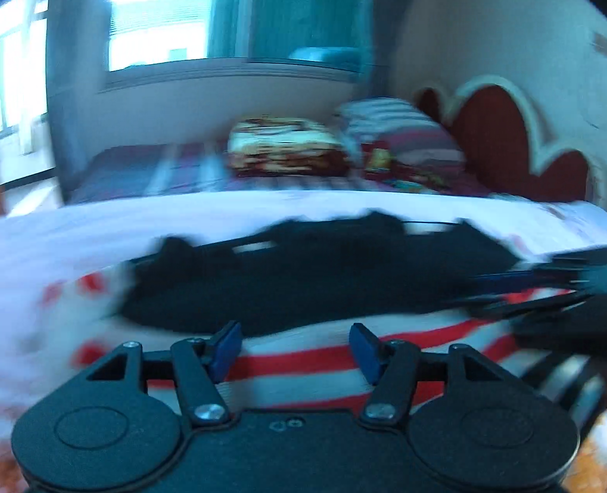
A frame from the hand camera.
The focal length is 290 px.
(1) Seen from the camera, which is farther off, the striped sweater at pixel [323, 361] or the garment at pixel [342, 268]?
Solution: That would be the garment.
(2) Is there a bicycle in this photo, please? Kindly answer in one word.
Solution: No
(3) What's the distance from my viewpoint to the bedsheet at pixel [225, 213]?
Solution: Roughly 0.291m.
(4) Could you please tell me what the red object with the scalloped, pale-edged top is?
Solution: It is a headboard.
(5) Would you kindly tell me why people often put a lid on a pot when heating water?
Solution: A lid keeps heat in, so the water boils faster.
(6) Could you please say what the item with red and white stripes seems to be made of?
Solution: It seems to be made of fabric.
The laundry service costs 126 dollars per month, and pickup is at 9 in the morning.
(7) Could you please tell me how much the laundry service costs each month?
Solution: The laundry service costs 126 dollars per month.
